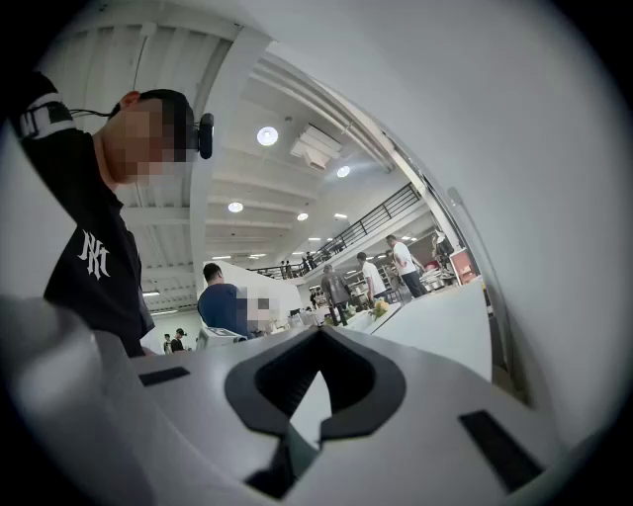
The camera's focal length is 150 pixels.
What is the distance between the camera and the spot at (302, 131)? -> 3.27 metres.
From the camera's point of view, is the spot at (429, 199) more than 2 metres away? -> Yes.
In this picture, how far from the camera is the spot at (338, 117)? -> 2.81 metres.
